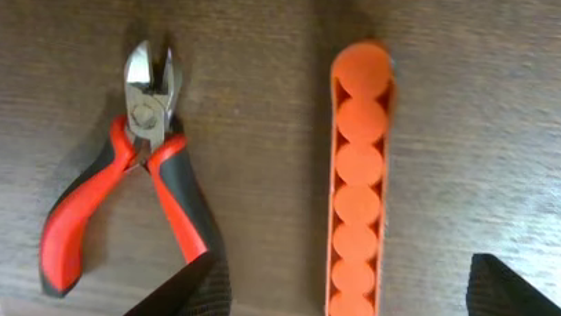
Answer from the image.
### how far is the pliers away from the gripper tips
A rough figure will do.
8 cm

